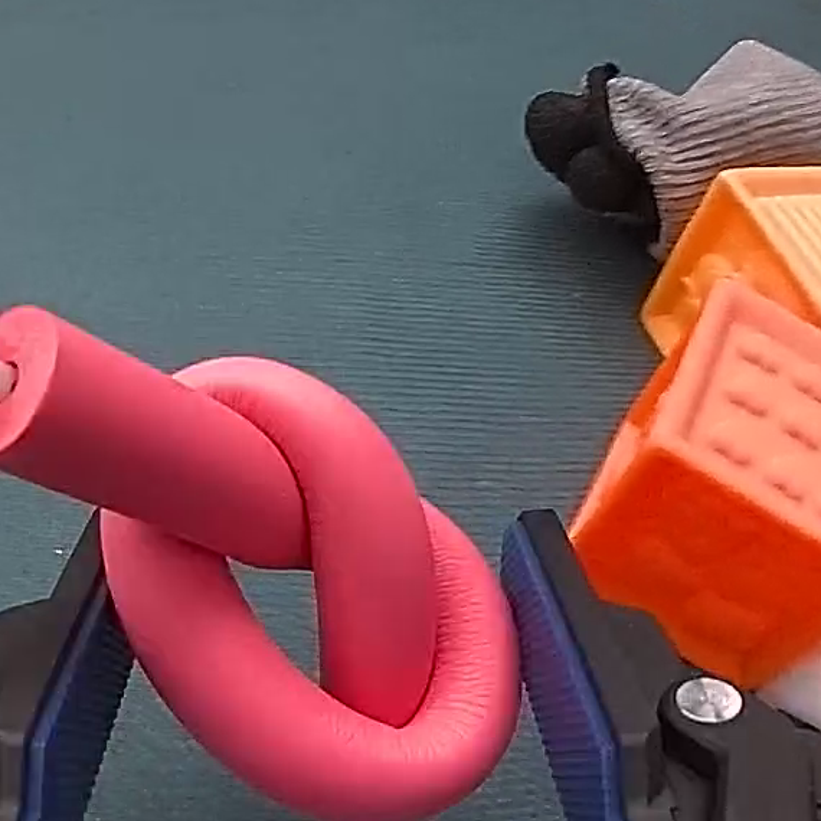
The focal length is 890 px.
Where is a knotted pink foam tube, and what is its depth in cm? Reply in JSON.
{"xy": [211, 465], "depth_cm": 9.0}
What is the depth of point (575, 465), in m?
0.194
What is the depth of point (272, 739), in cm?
9.0
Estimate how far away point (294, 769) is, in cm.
8.9
